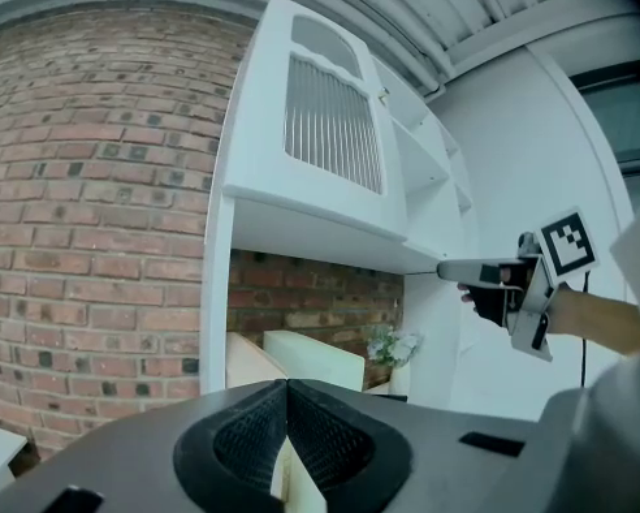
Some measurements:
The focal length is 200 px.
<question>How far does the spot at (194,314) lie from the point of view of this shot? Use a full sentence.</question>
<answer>In this image, the depth of the spot at (194,314) is roughly 38.5cm.</answer>
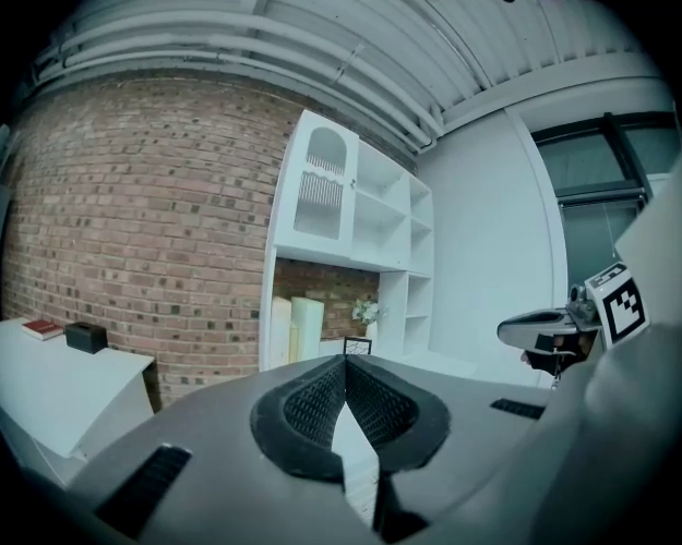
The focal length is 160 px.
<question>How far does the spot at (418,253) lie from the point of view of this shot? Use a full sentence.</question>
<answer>In this image, the depth of the spot at (418,253) is roughly 110.2cm.</answer>
